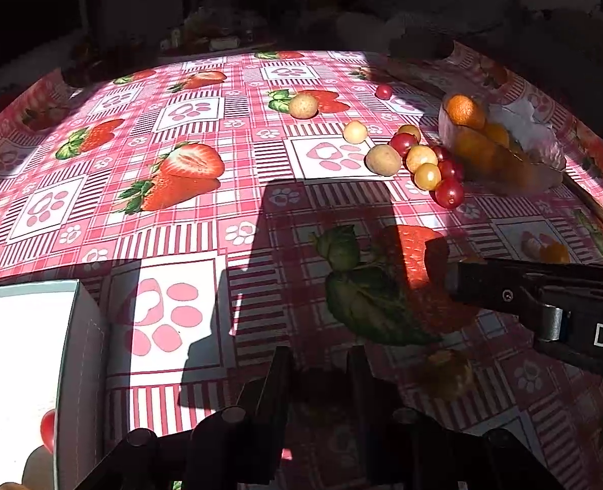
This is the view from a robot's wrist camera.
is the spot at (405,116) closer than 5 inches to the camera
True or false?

false

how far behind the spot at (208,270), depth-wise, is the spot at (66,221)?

Measured from the camera, the spot at (66,221) sits behind the spot at (208,270) by 1.1 inches.

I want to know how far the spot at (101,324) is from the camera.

The picture puts the spot at (101,324) at a depth of 4.8 inches.

